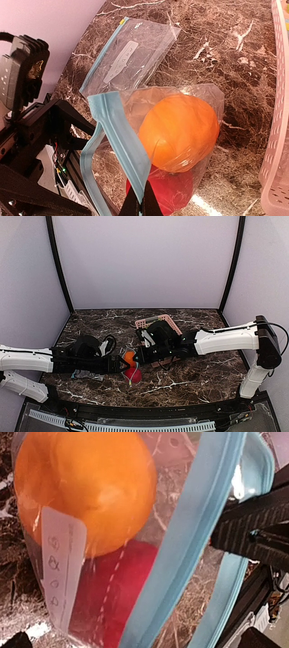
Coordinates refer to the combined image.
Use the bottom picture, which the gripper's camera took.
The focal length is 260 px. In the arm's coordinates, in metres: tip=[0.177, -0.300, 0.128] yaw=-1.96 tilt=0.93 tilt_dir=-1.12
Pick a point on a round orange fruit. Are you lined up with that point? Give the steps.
Round orange fruit: pixel (84, 476)
Spot straight below the gripper: (33, 607)
Error right in the picture: about -0.023 m (as if seen from straight overhead; perspective puts the point's pixel right of the landing spot)
Error up in the picture: about 0.064 m
Picture right, in the arm's axes = (cos(yaw), sin(yaw)) = (cos(-1.96), sin(-1.96)) = (-0.379, -0.925)
Picture up, in the arm's axes = (-sin(yaw), cos(yaw)) = (0.925, -0.379)
Move = error right * picture right + error up * picture up = -0.023 * (-0.379, -0.925) + 0.064 * (0.925, -0.379) = (0.068, -0.003) m
Goal = tip + move = (0.177, -0.300) + (0.068, -0.003) = (0.245, -0.303) m
Distance to move = sqrt(0.068^2 + (-0.003)^2) = 0.068 m
Lined up (within 0.02 m)? 0.068 >= 0.02, so no
